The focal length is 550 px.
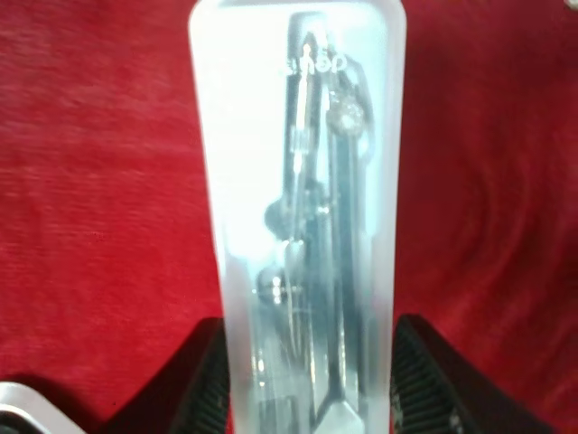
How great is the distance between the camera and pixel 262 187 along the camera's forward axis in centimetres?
10.3

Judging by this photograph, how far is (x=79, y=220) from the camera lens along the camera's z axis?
21.4cm

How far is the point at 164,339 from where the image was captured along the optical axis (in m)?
0.239

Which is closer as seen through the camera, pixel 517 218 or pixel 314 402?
pixel 314 402

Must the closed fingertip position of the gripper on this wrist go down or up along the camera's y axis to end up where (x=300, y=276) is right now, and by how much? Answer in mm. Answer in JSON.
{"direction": "up", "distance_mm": 19}

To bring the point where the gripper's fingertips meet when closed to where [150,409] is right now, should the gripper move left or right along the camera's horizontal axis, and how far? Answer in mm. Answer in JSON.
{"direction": "left", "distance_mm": 25}

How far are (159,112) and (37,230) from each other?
0.066 meters

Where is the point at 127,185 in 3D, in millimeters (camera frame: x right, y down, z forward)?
(-64, -13, 211)

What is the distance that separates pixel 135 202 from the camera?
0.702ft

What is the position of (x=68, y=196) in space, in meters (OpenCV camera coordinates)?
(-0.086, -0.009, 0.210)

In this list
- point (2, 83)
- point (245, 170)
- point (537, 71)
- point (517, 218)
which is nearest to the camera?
point (245, 170)

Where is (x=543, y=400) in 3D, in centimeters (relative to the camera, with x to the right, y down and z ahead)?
(12.7, 9.1, 28.0)

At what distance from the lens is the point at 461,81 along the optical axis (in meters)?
0.212

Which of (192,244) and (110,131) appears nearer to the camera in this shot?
(110,131)

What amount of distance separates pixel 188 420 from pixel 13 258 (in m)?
0.161

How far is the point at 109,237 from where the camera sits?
218mm

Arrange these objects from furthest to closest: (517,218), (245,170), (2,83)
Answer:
1. (517,218)
2. (2,83)
3. (245,170)

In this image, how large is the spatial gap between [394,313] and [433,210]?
0.051 meters

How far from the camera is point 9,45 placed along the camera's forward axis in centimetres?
18.7

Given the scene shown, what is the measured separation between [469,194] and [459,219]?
11 mm

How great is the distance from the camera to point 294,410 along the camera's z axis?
0.393 feet

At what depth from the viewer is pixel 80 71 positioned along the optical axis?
194 mm

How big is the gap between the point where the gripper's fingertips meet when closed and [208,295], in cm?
11.7

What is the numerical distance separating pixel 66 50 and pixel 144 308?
10.6cm

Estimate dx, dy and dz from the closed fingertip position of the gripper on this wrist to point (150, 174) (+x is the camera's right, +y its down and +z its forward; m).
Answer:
(-0.058, -0.047, 0.087)

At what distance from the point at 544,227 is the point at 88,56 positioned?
0.197 metres
